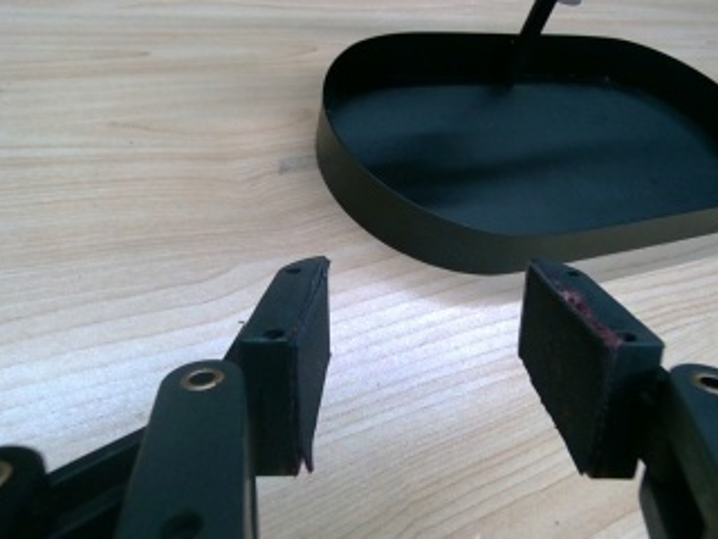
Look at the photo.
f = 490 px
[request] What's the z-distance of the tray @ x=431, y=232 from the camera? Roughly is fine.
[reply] I'd estimate 20 cm.
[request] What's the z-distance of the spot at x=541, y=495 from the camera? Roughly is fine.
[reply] I'd estimate 17 cm.
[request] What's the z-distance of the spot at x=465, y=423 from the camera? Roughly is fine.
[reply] I'd estimate 18 cm.
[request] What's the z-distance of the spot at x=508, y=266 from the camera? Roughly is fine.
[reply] I'd estimate 22 cm.
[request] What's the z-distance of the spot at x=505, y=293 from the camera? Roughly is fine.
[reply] I'd estimate 22 cm.
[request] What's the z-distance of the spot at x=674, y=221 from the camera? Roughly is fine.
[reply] I'd estimate 24 cm.
